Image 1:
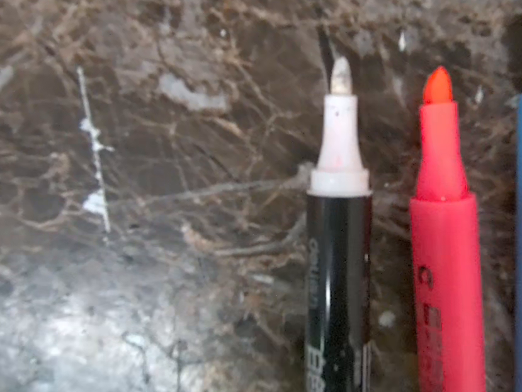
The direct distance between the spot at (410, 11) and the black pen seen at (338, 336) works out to 0.069 metres.
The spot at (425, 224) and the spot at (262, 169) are 0.039 metres apart.
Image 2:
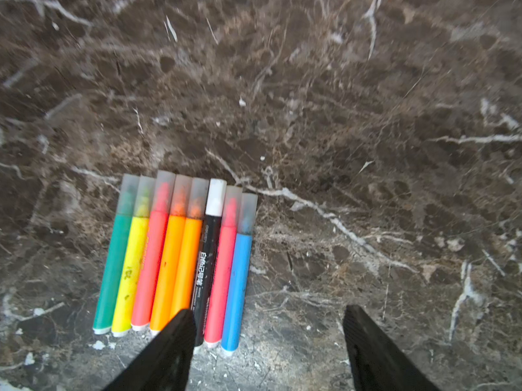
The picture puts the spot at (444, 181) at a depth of 0.209 metres.
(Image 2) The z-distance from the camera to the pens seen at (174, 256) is 0.204 metres.
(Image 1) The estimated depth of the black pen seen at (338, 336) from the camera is 0.085 metres.
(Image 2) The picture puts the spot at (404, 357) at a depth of 0.065 metres.
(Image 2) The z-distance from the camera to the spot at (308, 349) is 0.200 metres.
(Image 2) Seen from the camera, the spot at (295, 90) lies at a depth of 0.221 metres.
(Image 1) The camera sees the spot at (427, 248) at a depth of 0.087 metres.
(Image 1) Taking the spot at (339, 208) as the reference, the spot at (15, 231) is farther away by 0.026 metres.
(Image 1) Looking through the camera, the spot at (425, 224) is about 0.087 metres away.
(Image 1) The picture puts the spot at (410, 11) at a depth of 0.092 metres.
